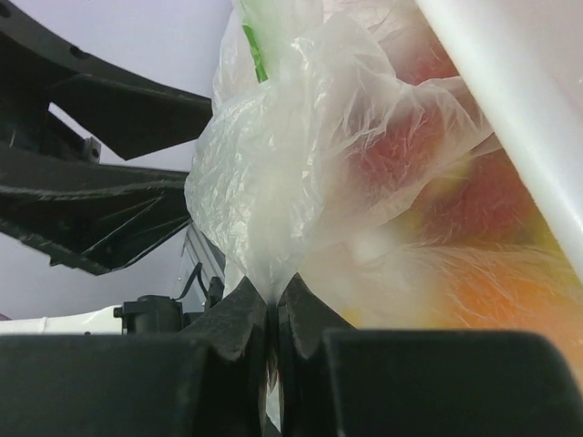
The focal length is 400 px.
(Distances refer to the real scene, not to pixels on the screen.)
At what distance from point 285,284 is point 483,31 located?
0.080m

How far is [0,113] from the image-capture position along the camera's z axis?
0.163 meters

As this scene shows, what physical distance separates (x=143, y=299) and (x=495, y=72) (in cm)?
48.7

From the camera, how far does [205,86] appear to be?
0.674 m

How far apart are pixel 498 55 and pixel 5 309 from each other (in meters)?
0.855

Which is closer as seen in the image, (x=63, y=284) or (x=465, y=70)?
(x=465, y=70)

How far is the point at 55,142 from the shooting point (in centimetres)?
19.0

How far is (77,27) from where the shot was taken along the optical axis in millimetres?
565

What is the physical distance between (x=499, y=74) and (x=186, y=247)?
74.4cm

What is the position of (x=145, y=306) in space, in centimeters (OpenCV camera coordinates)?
(-18.0, 10.8, 48.1)

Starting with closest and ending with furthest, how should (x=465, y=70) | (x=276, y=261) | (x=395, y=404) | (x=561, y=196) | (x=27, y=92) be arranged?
(x=395, y=404)
(x=561, y=196)
(x=465, y=70)
(x=276, y=261)
(x=27, y=92)

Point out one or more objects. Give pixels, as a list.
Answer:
- orange-yellow fruit [526,310]

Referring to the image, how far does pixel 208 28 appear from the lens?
0.638 m

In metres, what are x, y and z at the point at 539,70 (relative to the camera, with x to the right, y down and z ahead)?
(0.052, -0.031, 0.084)

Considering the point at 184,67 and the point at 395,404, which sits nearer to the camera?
the point at 395,404

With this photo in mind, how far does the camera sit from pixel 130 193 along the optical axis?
0.170 meters

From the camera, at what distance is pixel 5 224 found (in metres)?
0.150

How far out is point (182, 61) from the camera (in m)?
0.643
